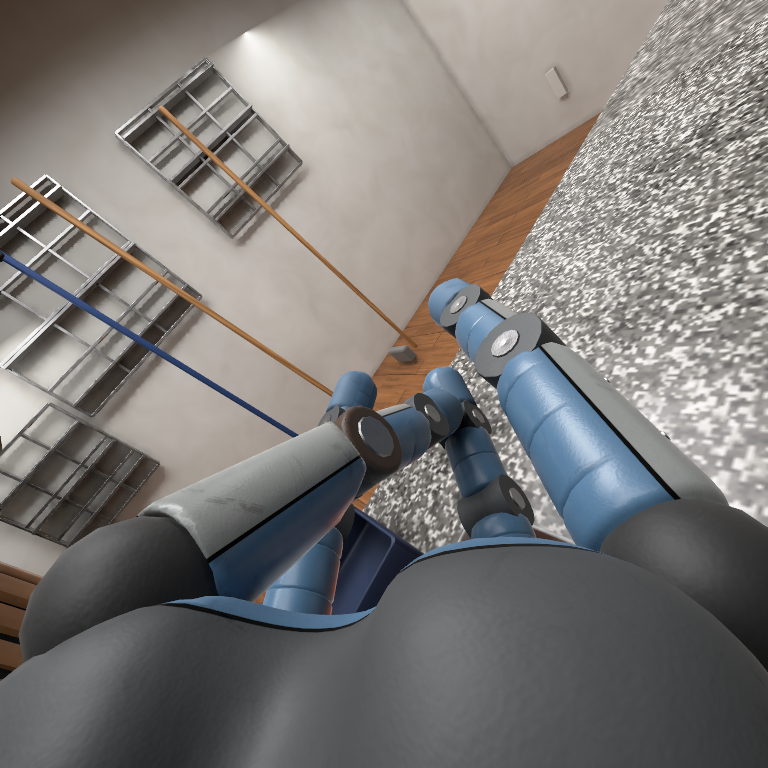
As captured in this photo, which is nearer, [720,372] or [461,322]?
[461,322]

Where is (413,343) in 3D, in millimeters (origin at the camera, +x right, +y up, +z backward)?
(225, 309, -2813)

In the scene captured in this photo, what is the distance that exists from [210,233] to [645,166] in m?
2.625

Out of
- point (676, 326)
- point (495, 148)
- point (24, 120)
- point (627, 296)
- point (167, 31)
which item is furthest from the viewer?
point (495, 148)

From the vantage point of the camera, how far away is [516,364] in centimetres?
8.9

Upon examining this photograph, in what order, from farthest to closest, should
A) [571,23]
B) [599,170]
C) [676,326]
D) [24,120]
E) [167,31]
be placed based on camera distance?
[571,23] → [167,31] → [24,120] → [599,170] → [676,326]

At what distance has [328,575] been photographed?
12.7 cm

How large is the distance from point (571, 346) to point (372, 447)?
0.322 metres

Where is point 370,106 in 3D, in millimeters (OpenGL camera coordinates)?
(-112, 2310, -3067)

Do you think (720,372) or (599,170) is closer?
(720,372)

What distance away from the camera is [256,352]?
264.1cm

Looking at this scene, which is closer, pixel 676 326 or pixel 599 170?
pixel 676 326

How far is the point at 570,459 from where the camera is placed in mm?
64

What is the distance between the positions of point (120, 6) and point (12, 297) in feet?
6.154

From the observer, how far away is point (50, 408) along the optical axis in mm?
2088

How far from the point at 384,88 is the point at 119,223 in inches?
94.43

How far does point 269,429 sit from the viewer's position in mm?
2694

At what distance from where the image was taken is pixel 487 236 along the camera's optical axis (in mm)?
3204

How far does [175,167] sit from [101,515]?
2200 mm

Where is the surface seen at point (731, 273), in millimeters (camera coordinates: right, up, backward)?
(266, 85, -282)

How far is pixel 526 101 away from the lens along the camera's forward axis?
10.922 ft

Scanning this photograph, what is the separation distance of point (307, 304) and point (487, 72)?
270.3 cm

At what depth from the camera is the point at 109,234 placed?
2211mm
